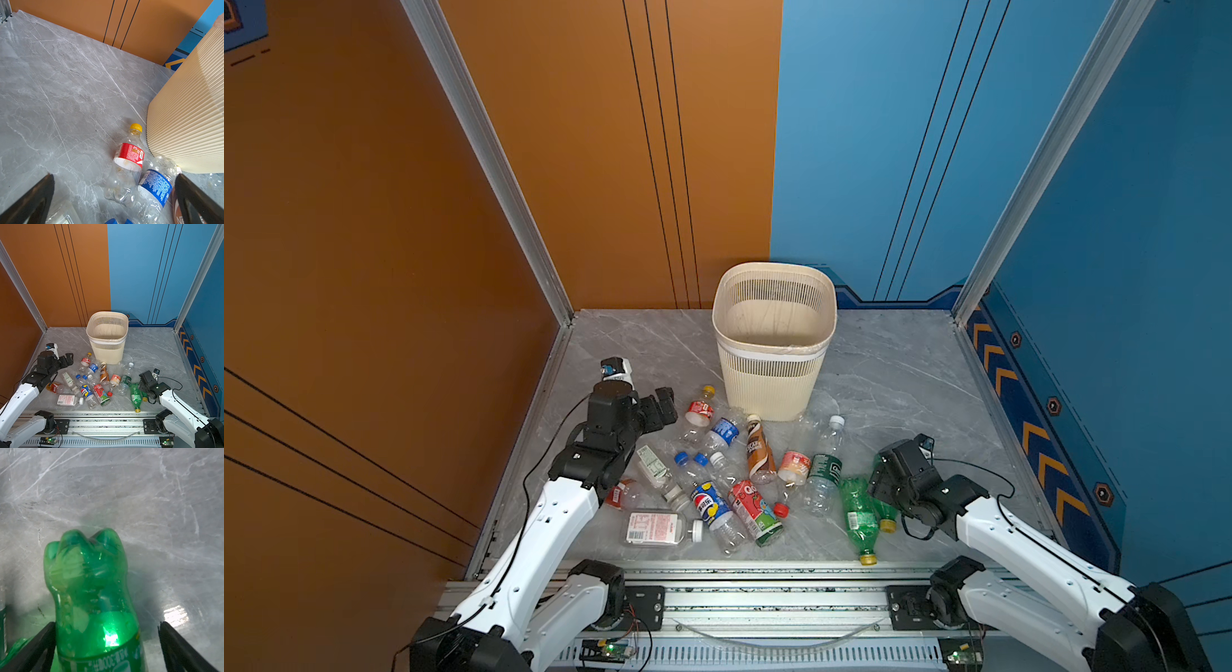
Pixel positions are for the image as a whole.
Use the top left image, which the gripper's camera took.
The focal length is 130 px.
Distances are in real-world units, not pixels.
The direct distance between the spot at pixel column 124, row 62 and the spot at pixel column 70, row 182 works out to 39 cm.
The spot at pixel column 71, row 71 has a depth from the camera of 37 cm.
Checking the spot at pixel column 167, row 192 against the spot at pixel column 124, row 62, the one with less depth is the spot at pixel column 167, row 192.
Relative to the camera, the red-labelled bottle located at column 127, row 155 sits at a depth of 25 cm.
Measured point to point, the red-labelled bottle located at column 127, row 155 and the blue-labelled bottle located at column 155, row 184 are 8 cm apart.
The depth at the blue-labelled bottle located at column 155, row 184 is 25 cm.
